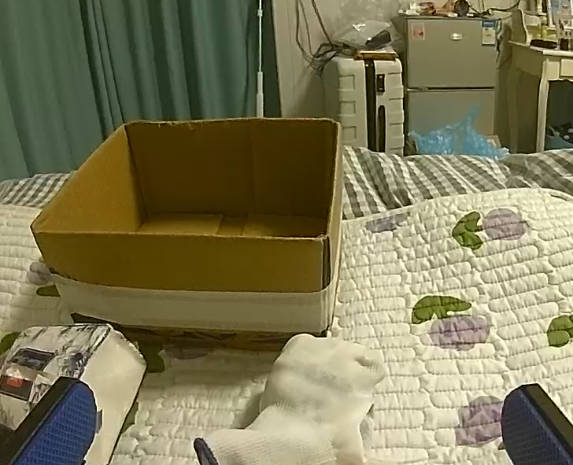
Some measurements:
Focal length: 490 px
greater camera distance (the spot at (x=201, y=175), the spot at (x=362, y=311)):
spot at (x=201, y=175)
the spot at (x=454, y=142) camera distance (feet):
5.2
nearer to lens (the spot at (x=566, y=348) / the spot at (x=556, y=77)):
spot at (x=566, y=348)
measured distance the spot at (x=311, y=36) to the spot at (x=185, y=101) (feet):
2.2
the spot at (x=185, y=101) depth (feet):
7.4
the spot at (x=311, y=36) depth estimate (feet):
6.8
